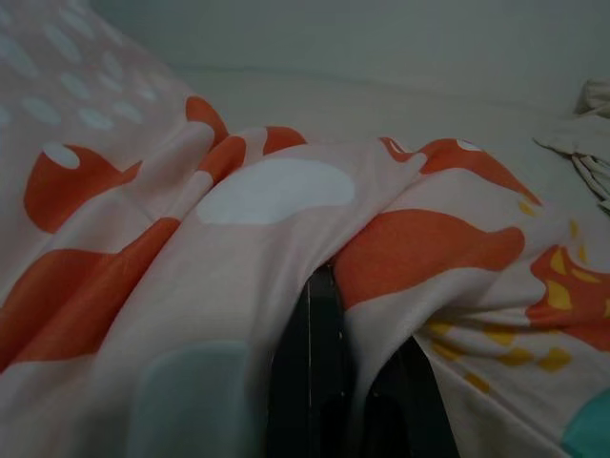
distance from camera to the point at x=417, y=56 ... 88.1 centimeters
the point at x=333, y=189 range from camera ... 11.1 centimeters
measured distance the point at x=466, y=217 to the point at x=390, y=218 ... 2.3 centimeters
the point at x=261, y=248 depth estimate ... 9.0 centimeters
